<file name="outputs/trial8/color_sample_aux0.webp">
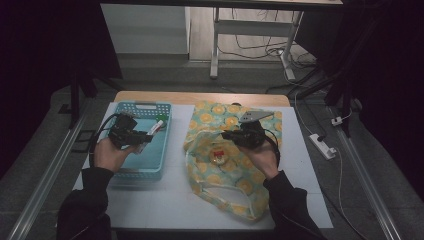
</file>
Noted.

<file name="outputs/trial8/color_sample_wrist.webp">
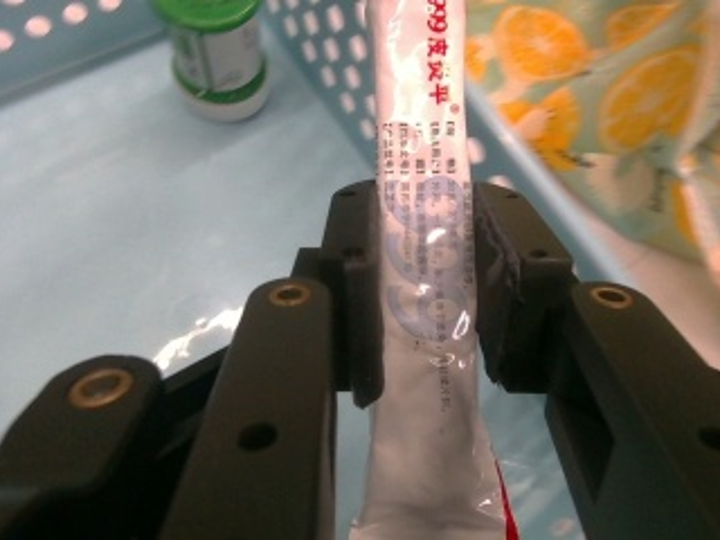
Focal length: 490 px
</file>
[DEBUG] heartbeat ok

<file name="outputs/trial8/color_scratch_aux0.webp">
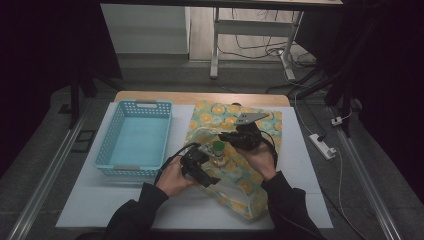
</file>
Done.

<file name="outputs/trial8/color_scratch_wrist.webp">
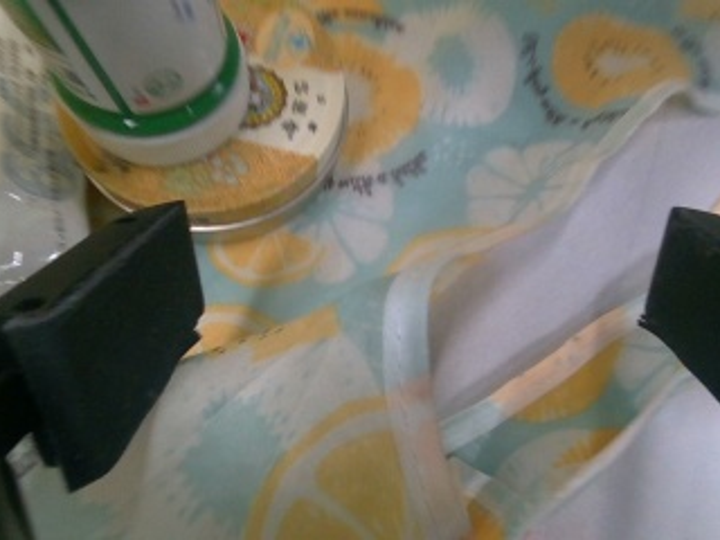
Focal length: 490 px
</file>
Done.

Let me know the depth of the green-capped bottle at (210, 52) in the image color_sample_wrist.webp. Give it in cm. 18.6 cm
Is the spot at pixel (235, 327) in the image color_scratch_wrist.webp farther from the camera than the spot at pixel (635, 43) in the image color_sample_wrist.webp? No
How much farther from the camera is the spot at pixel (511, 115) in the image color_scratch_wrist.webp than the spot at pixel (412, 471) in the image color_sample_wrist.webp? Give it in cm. 5.8 cm
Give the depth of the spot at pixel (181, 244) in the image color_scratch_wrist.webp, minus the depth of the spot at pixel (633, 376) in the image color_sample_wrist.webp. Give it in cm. 2.1 cm
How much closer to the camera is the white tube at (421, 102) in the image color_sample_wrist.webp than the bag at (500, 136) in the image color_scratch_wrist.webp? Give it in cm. 5.8 cm
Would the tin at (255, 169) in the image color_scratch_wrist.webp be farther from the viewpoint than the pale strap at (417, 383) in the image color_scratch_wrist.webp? Yes
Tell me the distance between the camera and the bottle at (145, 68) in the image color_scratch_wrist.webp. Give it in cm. 9.2 cm
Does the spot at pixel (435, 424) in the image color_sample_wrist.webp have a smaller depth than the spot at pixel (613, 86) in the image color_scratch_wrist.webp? Yes
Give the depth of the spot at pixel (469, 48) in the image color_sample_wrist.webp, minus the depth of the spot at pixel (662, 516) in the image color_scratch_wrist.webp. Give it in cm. 11.7 cm
